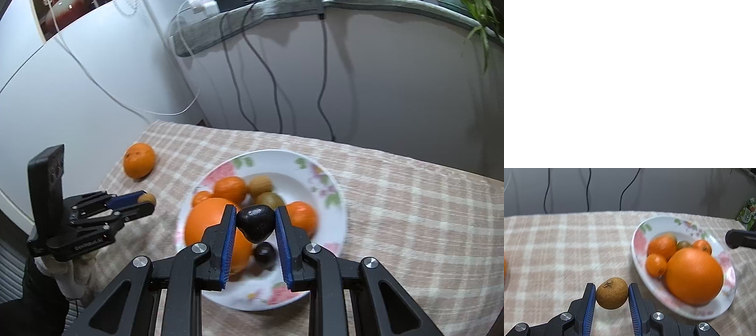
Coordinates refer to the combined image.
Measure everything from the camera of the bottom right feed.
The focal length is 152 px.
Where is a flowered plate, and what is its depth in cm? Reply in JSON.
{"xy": [640, 235], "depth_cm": 21.0}
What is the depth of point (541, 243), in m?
0.21
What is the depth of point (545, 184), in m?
0.38
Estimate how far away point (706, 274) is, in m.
0.14
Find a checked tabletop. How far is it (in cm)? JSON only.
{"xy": [546, 242], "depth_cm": 21.0}
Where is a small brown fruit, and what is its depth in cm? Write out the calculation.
Location: (612, 293)
Edges: (598, 303), (627, 284)
Size in the image = √((627 - 598)² + (303 - 284)²) = 35 px
Real size ≈ 2.8 cm
Depth = focal length · real size / size in the image = 152 · 2.8 / 35 = 12.2 cm
